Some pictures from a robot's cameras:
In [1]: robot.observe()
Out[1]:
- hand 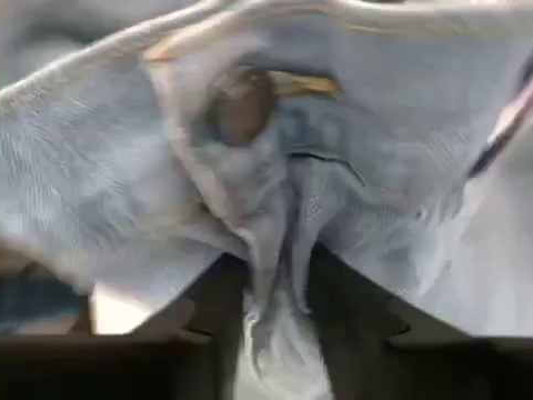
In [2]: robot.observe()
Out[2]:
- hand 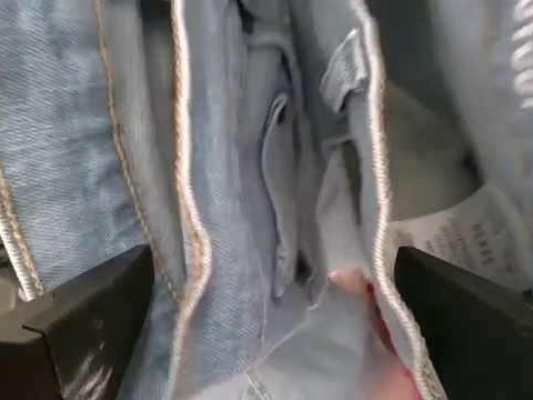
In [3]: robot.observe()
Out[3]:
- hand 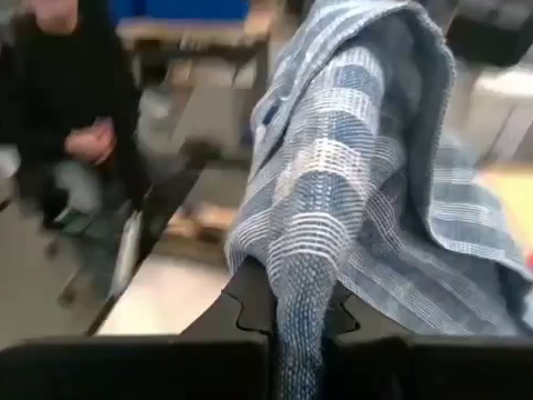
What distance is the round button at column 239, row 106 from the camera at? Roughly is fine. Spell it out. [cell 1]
ninety-five millimetres

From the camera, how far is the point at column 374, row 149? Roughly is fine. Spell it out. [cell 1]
one hundred six millimetres

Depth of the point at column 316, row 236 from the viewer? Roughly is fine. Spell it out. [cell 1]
one hundred four millimetres

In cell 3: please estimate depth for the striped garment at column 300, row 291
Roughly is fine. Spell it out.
sixty-eight millimetres

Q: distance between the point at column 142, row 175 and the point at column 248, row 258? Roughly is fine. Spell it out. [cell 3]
six hundred forty-eight millimetres

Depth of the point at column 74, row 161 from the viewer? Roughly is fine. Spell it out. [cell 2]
eighty-nine millimetres

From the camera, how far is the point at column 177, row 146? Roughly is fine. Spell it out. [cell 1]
ninety-seven millimetres

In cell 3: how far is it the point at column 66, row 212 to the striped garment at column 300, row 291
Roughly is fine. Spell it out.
eight hundred sixty-eight millimetres

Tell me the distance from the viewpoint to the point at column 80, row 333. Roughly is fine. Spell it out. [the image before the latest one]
sixty-four millimetres

